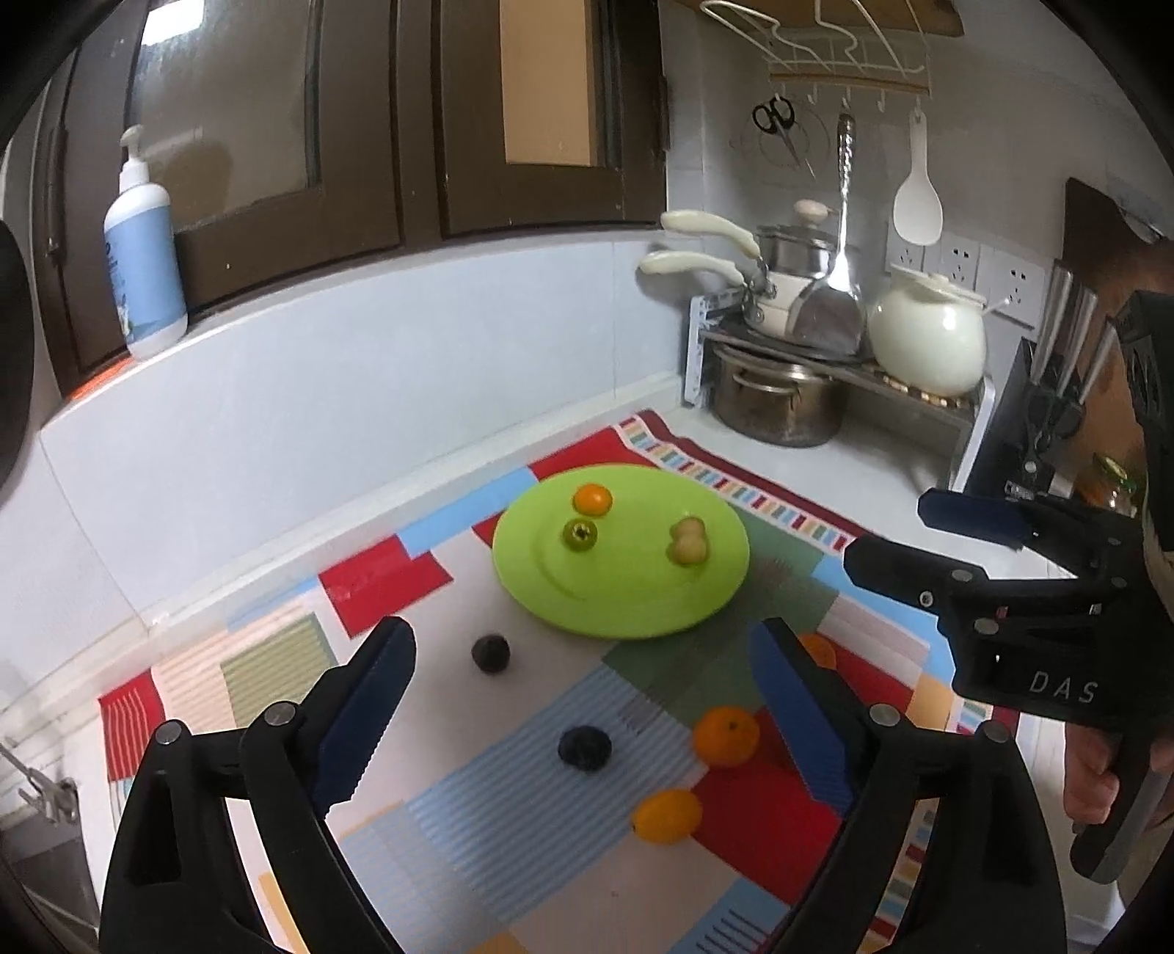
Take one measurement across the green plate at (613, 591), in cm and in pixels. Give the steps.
True span ≈ 21.7 cm
Opposite edges: (493, 551), (748, 551)
Apparent span = 748 - 493 = 255 px
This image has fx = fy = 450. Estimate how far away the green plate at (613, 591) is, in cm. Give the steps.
Distance from the camera = focal length × true span / apparent span = 450 × 21.7 / 255 = 38.3 cm
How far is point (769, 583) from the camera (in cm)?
35.6
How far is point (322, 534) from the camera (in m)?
0.35
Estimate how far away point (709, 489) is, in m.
0.47
